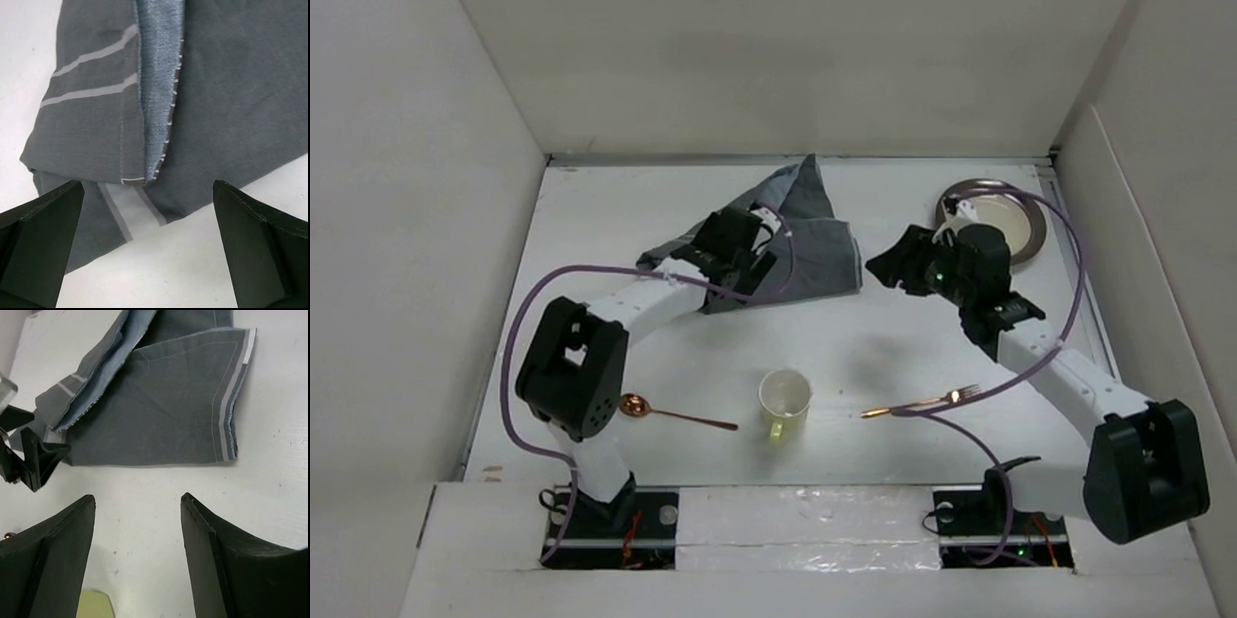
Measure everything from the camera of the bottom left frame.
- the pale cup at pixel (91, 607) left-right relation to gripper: Left
